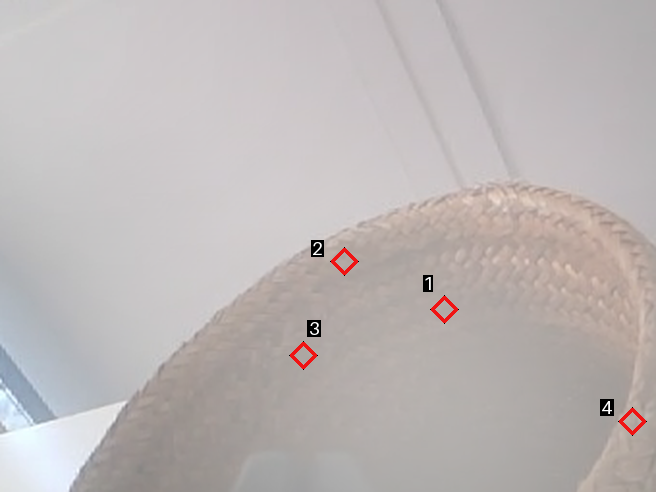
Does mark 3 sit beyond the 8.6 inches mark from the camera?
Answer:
yes
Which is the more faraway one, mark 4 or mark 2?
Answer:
mark 2
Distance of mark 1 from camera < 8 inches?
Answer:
no
